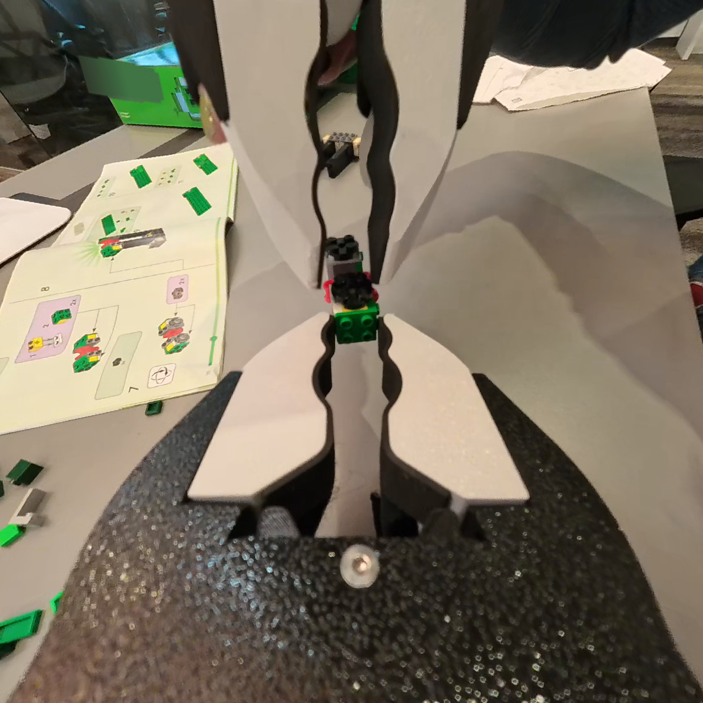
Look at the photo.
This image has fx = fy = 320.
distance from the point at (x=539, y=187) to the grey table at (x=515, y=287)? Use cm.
14.6 cm.

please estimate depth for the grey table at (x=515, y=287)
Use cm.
22.6 cm.

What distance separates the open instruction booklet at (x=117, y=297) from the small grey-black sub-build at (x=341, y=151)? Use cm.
26.4 cm.

